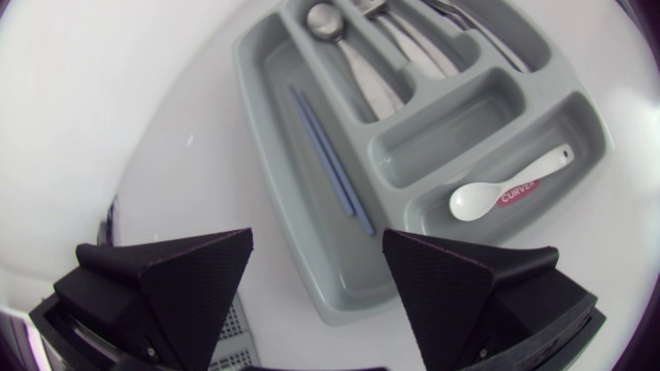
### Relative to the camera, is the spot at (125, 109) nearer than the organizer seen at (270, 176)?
no

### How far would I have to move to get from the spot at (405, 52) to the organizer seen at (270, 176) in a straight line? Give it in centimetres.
roughly 18.0 cm

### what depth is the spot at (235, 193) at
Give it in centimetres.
roughly 29.0 cm

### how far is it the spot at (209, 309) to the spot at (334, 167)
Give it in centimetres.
roughly 17.2 cm

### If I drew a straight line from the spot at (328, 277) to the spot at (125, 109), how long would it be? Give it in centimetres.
roughly 73.4 cm

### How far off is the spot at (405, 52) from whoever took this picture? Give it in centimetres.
roughly 20.4 cm

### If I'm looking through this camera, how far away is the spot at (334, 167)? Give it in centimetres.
roughly 21.8 cm

